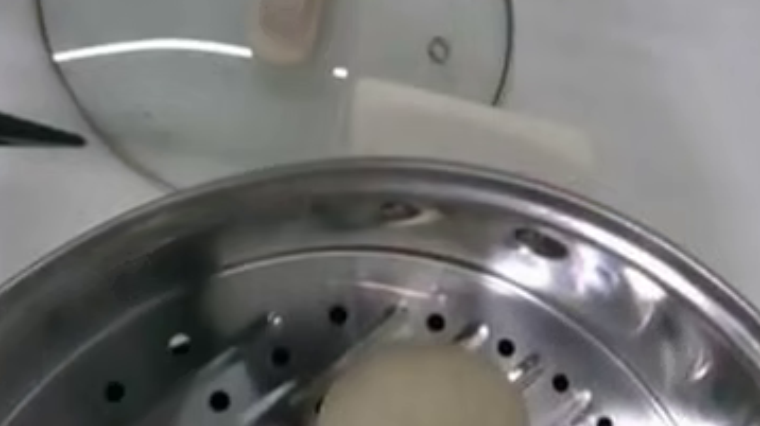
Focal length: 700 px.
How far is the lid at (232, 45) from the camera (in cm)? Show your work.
Actual size ≈ 26.8 cm
Edges: (49, 45), (510, 45)
Apparent size = 510 - 49 = 461 px
Distance = focal length · actual size / apparent size = 700 · 26.8 / 461 = 40.7 cm
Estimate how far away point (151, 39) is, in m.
0.393
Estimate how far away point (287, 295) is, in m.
0.257
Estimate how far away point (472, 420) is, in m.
0.231
